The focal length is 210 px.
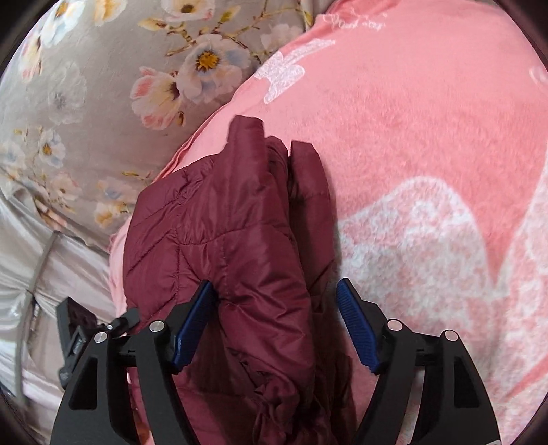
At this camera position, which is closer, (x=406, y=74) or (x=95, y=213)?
(x=406, y=74)

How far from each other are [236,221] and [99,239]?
100.7 centimetres

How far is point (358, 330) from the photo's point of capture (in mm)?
79

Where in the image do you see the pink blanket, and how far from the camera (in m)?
(428, 137), 0.106 m

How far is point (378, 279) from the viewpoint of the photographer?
103mm

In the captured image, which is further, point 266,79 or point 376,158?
point 266,79

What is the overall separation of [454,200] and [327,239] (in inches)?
3.16

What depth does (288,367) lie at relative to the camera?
78mm

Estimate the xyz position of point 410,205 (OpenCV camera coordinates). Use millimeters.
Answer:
(77, -14, 104)

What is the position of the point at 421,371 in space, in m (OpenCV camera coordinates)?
(0.068, 0.066, 0.065)

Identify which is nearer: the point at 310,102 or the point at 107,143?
the point at 310,102

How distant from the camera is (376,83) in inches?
6.56

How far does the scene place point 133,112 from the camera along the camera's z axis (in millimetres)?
441

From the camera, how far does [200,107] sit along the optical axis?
53.2cm

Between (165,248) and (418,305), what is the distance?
168 mm

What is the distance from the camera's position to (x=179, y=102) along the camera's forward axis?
1.586ft

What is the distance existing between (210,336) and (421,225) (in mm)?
131

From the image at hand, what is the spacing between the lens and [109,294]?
688 millimetres
